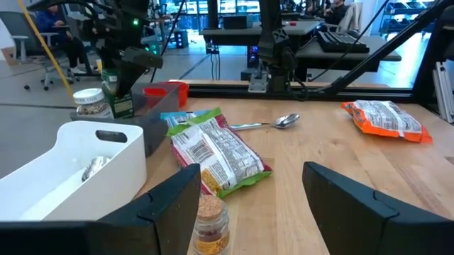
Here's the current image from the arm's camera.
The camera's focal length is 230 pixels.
> Does moving the silver spoon at (284, 121) leftward, as the camera sees it, eat into the gap between it and the small spice jar at (211, 233)?
yes
> Which way does the small spice jar at (211, 233) slide in the picture if it's pulled toward the silver spoon at (284, 121), right or left?
right
> Which side of centre would the white tray at (46, 194) appear on in a copy of this photo wrongly mirrored left-to-right once, right or left?
right
> If this image were split down the middle into two tiles, which tile would lack the white tray at (46, 194), left or right?
right
> With only the camera's flash as light, would the small spice jar at (211, 233) receive more flash light than the silver spoon at (284, 121)?
yes
> Turn the image a quarter turn anticlockwise: which of the small spice jar at (211, 233) or the silver spoon at (284, 121) is then nearer the left-hand edge?
the silver spoon
